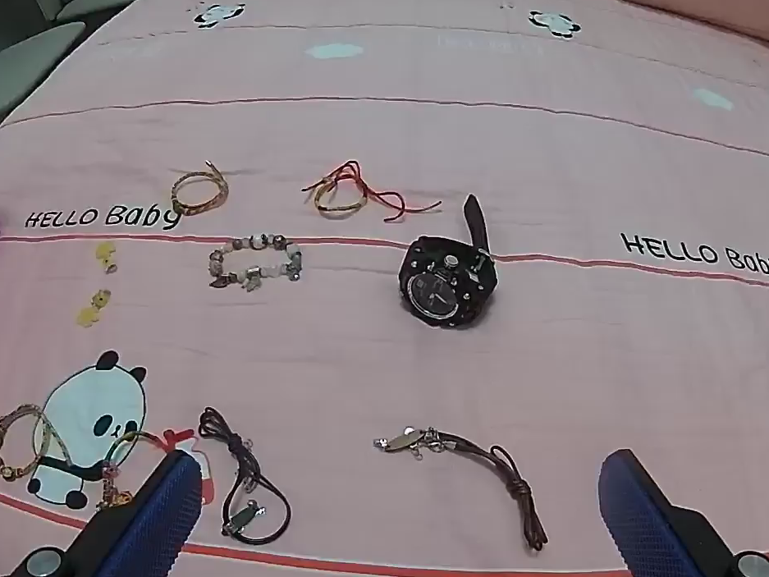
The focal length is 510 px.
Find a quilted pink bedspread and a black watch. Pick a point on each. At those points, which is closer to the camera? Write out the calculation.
Quilted pink bedspread: at (715, 249), depth ~ 41.9 cm
Black watch: at (446, 278), depth ~ 33.6 cm
Comparison: 33.6 < 41.9
Answer: black watch
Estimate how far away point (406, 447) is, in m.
0.300
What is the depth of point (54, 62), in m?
0.791
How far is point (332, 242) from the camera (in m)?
0.402
